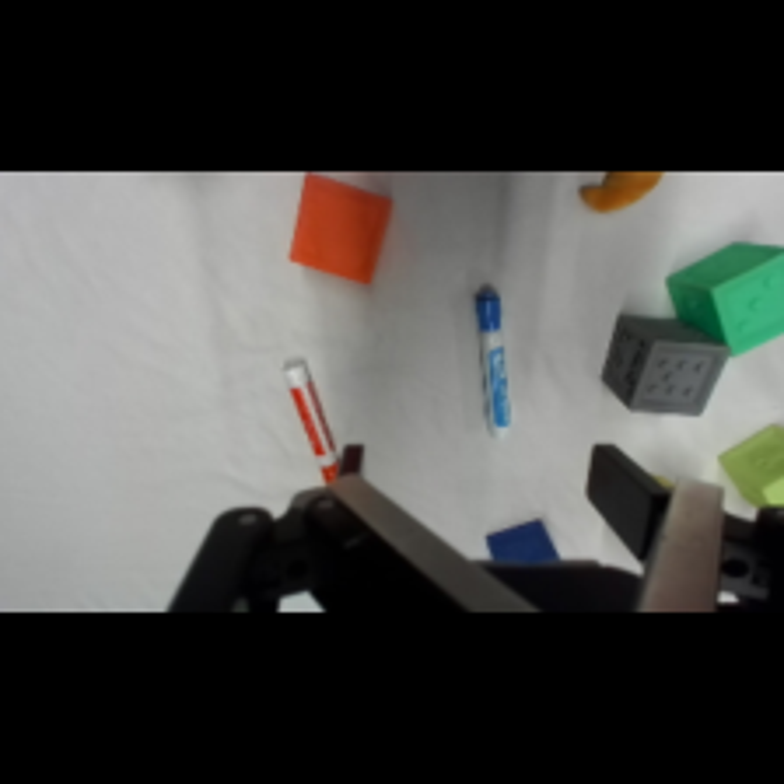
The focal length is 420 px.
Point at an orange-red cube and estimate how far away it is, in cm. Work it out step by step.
Position in the image: (341, 229)
Edge pixels: (297, 217), (381, 241)
Span in the image = √((381 − 297)² + (241 − 217)²) = 87 px
Real span ≈ 5.3 cm
Distance from the camera = focal length × real span / span in the image = 420 × 5.3 / 87 = 25.6 cm
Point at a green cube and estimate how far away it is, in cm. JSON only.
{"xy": [733, 288], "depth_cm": 26.9}
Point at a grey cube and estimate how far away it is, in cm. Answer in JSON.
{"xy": [666, 362], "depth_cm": 28.7}
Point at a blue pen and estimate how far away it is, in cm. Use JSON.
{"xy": [495, 358], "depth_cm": 33.3}
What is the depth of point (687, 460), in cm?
38.9
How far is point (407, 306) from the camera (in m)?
0.34
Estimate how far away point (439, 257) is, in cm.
32.3
